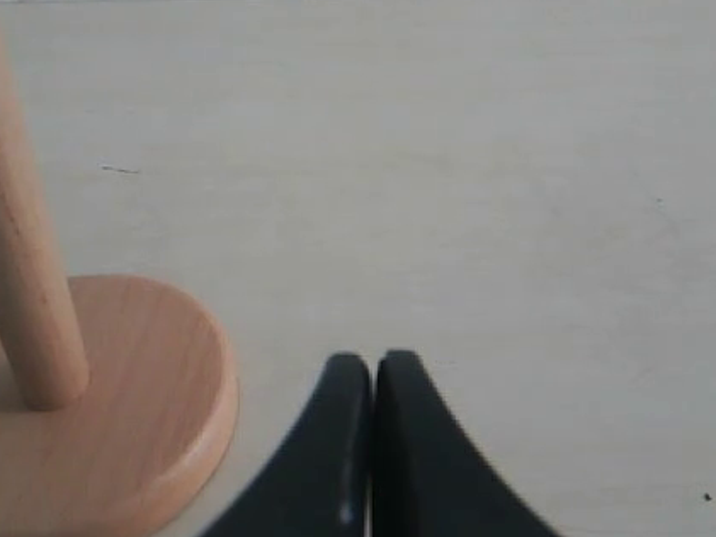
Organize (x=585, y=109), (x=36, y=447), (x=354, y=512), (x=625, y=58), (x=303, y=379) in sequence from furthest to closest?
1. (x=625, y=58)
2. (x=585, y=109)
3. (x=303, y=379)
4. (x=36, y=447)
5. (x=354, y=512)

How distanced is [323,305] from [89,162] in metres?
0.19

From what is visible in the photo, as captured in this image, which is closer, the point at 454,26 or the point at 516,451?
the point at 516,451

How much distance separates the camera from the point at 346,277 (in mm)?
402

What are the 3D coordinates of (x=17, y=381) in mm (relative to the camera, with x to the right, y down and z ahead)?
(-124, 41, 317)

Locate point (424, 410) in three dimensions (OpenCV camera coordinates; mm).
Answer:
(8, 16, 99)

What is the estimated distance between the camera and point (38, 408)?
322mm

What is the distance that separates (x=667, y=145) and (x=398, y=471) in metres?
0.44

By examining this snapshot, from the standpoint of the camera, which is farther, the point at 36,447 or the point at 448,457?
the point at 36,447

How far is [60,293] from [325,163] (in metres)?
0.21

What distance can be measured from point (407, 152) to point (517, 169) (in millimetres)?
65

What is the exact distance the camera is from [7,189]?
257 mm

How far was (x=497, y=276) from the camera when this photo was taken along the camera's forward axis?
15.72 inches

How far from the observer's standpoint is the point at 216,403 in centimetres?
32.3

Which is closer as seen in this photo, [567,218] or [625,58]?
[567,218]

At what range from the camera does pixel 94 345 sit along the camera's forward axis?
346mm

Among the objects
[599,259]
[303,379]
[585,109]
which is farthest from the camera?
[585,109]

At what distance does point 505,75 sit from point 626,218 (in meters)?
0.17

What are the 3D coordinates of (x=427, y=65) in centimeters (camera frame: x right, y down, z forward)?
(4.8, -14.0, 56.6)

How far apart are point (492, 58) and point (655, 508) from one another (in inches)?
13.94

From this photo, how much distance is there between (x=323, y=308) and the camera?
0.39m

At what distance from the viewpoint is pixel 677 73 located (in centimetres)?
54.6

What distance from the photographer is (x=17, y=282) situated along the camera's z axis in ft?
0.92
